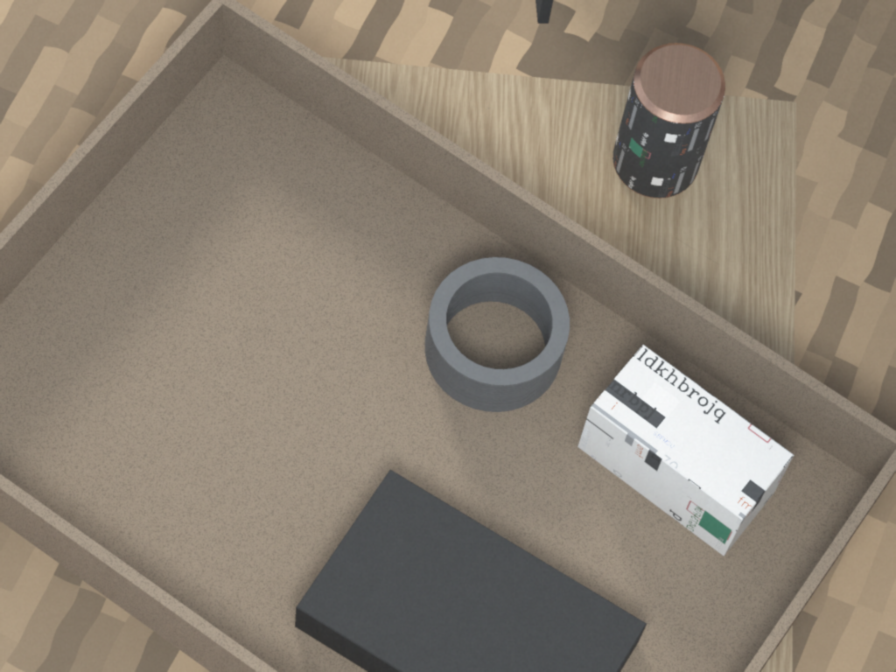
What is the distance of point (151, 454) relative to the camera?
5.766 ft

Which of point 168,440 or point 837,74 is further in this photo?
point 837,74

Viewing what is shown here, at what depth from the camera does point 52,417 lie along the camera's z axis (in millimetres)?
1764

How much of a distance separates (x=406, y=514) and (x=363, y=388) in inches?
4.85

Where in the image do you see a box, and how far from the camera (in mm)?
[454, 598], 1684 mm

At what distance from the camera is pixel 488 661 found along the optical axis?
1.667m

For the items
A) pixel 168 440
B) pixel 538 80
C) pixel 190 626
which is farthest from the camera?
pixel 538 80

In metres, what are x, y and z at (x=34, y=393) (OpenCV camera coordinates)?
(-0.293, 0.041, 1.771)

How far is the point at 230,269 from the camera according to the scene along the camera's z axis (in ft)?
5.982

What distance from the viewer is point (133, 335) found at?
70.67 inches

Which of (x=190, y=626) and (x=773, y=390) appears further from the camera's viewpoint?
(x=773, y=390)

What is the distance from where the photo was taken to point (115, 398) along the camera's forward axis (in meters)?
1.773

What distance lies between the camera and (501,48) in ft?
6.309

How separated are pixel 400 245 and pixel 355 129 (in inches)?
3.73

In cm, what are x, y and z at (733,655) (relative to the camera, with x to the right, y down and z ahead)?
(19.8, 22.1, 172.7)

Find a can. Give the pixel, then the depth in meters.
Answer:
(668,120), 1.770 meters

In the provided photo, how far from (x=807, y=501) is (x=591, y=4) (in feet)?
1.430

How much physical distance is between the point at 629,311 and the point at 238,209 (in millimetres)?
298

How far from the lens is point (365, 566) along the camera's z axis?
5.542ft
